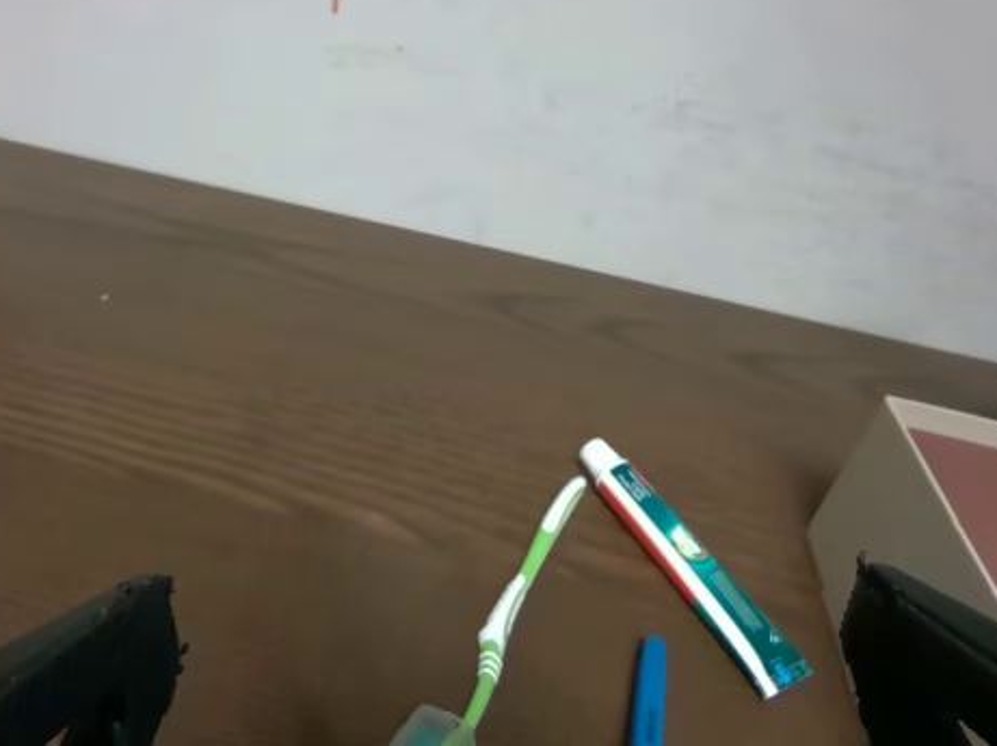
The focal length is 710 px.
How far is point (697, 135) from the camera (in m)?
0.557
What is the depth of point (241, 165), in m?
0.614
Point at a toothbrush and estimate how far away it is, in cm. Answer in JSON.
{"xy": [496, 634], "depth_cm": 27.7}
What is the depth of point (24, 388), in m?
0.358
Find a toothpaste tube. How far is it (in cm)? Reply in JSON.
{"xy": [768, 660], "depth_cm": 29.0}
